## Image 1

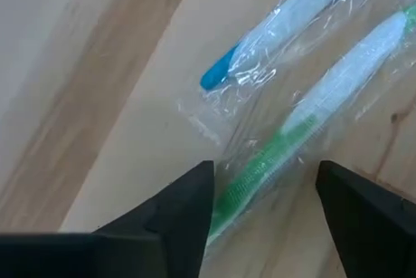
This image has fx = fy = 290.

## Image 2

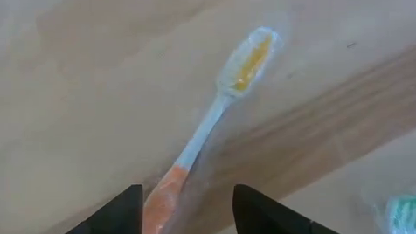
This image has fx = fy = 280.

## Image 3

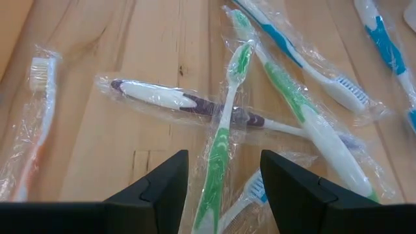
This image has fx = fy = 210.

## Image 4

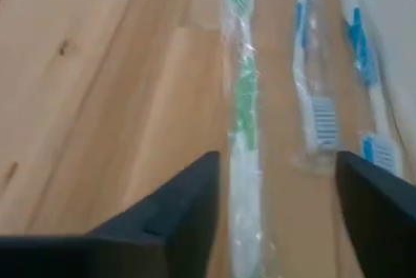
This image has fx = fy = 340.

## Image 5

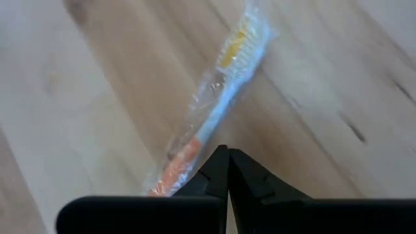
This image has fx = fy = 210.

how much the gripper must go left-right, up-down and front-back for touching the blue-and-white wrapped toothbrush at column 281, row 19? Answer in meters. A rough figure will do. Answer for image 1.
The gripper-frame move from the fingertips to the blue-and-white wrapped toothbrush at column 281, row 19 is 0.00 m to the right, 0.05 m up and 0.01 m forward.
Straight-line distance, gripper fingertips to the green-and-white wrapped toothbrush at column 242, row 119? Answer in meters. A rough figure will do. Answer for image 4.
The gap from the gripper tips to the green-and-white wrapped toothbrush at column 242, row 119 is around 0.06 m.
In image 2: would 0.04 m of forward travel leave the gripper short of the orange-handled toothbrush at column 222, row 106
Nope
